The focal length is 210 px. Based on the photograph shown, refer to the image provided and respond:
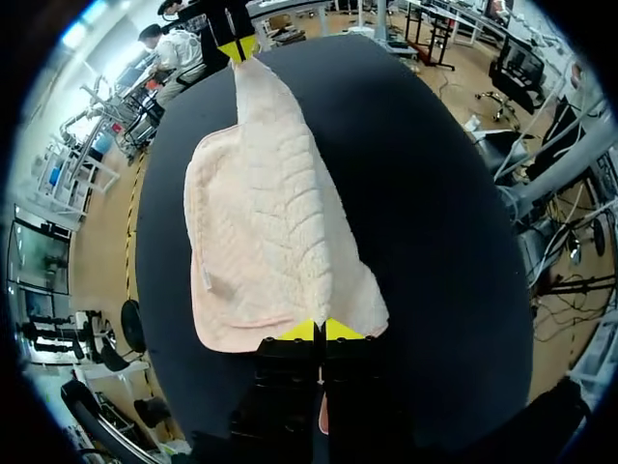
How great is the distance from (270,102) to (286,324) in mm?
233

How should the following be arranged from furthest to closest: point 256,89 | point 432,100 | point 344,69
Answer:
point 344,69
point 432,100
point 256,89

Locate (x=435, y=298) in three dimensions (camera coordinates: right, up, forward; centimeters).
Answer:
(14.4, -7.1, 21.4)

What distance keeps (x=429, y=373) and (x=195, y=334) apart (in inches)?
13.22

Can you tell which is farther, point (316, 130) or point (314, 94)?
point (314, 94)

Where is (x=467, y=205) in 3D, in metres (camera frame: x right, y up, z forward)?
(0.215, 0.049, 0.232)

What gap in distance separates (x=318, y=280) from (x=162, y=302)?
32.4 cm

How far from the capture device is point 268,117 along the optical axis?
145mm

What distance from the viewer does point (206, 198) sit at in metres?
0.282

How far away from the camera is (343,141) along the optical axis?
281 millimetres

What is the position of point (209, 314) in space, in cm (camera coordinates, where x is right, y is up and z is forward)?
(-15.4, -10.6, 24.8)

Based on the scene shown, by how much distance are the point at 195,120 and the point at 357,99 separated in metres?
0.372

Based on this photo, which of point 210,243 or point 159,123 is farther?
point 159,123

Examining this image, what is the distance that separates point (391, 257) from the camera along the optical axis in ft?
0.769

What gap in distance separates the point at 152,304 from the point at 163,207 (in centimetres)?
18.7

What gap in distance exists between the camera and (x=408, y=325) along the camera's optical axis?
0.212m

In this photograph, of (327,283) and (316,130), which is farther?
(316,130)

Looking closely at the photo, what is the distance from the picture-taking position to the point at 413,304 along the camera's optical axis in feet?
0.712

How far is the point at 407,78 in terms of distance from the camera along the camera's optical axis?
303mm

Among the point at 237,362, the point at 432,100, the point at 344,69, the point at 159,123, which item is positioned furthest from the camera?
the point at 159,123

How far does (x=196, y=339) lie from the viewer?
247 millimetres

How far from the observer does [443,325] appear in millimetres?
204

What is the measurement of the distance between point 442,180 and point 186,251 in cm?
40.6
